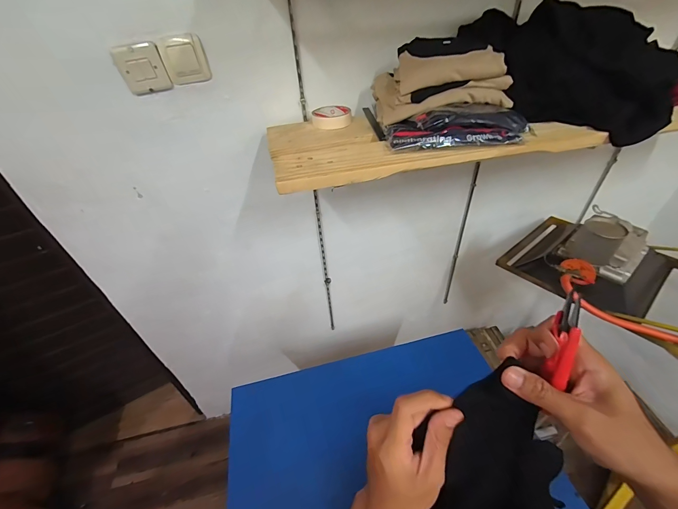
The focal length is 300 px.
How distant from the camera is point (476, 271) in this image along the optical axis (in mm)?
1327

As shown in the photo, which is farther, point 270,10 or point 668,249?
point 668,249

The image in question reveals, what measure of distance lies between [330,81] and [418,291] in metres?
0.885

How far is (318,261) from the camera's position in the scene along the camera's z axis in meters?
1.027

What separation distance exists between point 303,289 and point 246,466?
1.853ft

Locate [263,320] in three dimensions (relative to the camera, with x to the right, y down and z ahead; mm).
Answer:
(-295, 259, 1191)

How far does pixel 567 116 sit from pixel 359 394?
84.1cm

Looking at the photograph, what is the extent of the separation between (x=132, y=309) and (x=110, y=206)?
389mm

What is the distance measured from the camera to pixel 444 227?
1.072m

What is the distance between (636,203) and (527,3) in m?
0.915

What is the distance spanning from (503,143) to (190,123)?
637 millimetres

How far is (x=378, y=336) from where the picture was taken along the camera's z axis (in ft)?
4.545

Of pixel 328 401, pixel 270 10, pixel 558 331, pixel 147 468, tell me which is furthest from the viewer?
pixel 147 468

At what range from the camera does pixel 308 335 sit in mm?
1249

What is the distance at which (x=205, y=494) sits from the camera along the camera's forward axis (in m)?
1.333

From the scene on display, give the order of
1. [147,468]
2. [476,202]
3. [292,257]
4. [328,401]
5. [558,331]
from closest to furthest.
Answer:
[558,331]
[328,401]
[292,257]
[476,202]
[147,468]

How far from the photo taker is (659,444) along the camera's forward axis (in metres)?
0.229

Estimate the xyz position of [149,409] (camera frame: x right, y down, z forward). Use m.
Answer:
(-1.043, 0.853, 1.666)

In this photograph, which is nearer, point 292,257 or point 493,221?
point 292,257

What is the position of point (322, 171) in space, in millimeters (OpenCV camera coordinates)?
(-27, -136, 495)

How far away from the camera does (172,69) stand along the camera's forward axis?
59.6cm

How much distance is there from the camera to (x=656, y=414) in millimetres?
1435

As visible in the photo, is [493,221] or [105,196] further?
[493,221]
